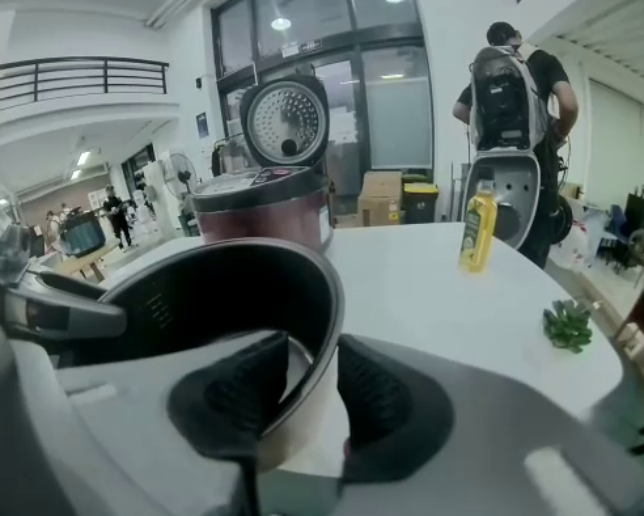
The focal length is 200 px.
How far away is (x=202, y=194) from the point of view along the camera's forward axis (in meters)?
0.247

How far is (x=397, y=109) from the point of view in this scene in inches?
84.23

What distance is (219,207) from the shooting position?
240 millimetres

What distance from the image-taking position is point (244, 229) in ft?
0.833

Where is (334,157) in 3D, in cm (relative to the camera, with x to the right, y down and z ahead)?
(19.9, -150.7, 274.6)

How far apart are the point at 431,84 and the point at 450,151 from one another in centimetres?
91.5

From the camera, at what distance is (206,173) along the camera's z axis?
328.8 cm

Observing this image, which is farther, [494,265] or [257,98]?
[257,98]

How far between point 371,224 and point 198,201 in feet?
6.912

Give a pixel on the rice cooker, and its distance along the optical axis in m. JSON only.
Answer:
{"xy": [265, 206], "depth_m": 0.248}

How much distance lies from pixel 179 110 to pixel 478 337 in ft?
16.270

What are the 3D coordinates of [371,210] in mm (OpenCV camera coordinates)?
(548, -523, 2114)

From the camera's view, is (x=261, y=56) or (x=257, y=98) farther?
(x=261, y=56)

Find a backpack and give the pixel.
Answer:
[512,98]

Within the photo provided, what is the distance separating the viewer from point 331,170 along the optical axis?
9.409ft

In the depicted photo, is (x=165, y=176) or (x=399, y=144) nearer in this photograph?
(x=399, y=144)

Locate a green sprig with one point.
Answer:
[568, 322]

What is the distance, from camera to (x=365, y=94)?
2.138 m

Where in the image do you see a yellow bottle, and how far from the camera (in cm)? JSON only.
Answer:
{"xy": [478, 229], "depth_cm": 30.7}

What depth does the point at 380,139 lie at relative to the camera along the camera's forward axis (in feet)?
7.948

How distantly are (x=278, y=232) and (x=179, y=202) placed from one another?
14.009ft
